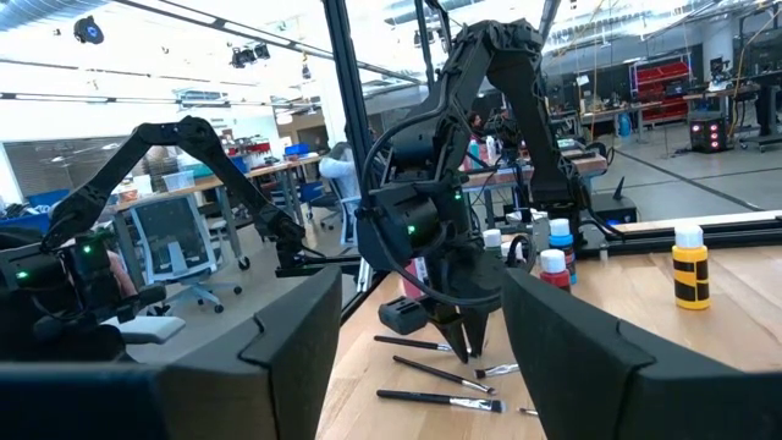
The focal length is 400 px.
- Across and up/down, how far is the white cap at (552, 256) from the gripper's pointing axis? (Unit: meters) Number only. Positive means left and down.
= -0.183, 0.153
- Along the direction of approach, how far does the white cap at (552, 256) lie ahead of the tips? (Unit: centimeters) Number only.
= 32.9
